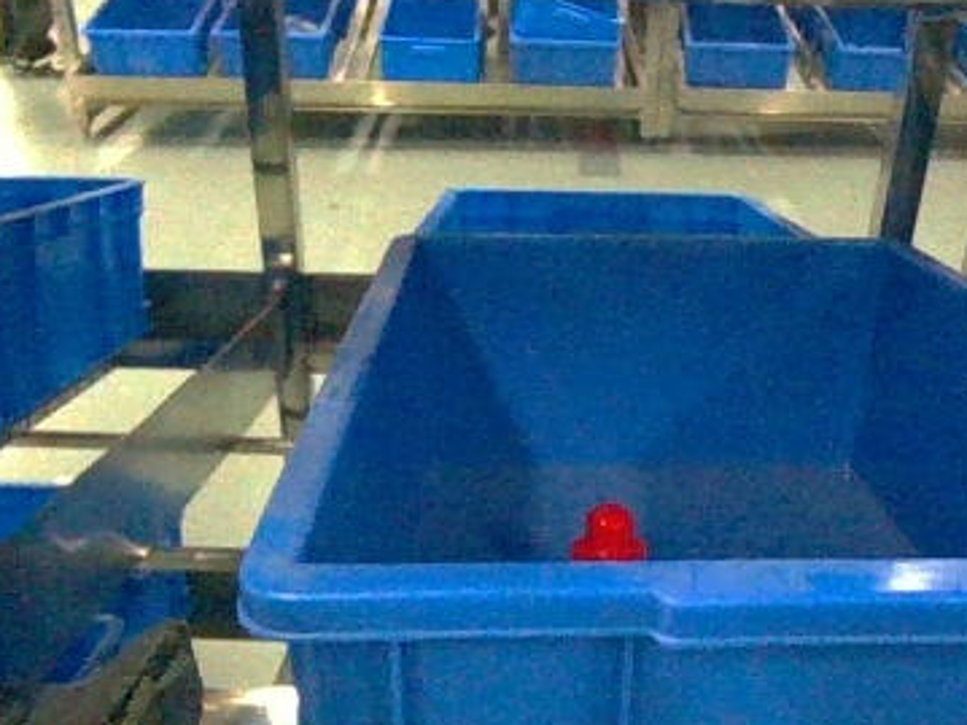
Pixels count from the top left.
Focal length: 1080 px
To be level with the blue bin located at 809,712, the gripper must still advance 15.2 cm.
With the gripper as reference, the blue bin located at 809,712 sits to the right.
